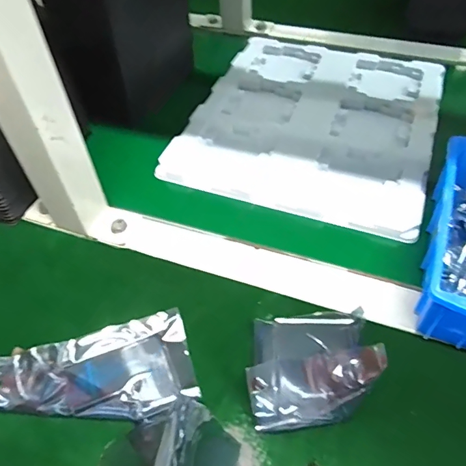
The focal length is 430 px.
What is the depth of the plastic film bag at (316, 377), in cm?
31.0
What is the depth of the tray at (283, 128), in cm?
53.0
